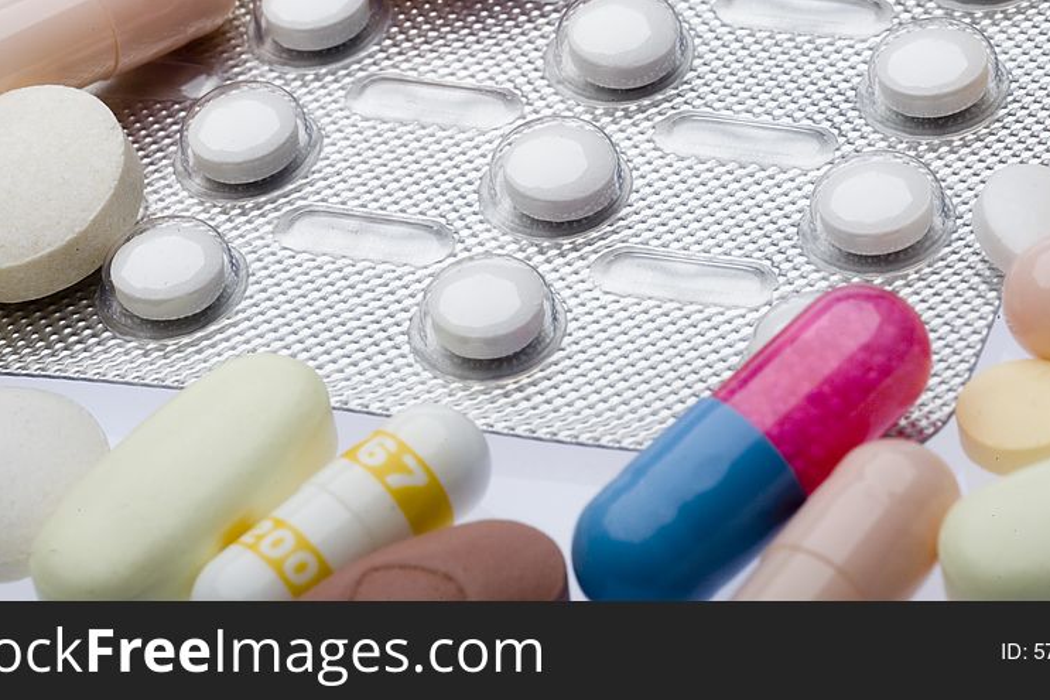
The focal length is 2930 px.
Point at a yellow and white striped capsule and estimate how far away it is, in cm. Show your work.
Pixel: (356, 508)
Edge pixels: (192, 598), (481, 434)
Size in the image = √((481 − 192)² + (598 − 434)²) = 332 px
Physical size ≈ 1.5 cm
Distance from the camera = focal length × physical size ÷ size in the image = 2930 × 1.5 ÷ 332 = 13.2 cm
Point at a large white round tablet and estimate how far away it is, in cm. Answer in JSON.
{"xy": [1030, 210], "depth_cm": 14.6}
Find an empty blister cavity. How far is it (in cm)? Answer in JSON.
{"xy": [683, 277], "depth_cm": 15.2}
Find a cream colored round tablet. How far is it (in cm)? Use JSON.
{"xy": [1019, 413], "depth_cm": 14.1}
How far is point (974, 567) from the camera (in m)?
0.13
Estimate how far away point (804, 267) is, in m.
0.15
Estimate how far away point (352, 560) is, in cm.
13.4
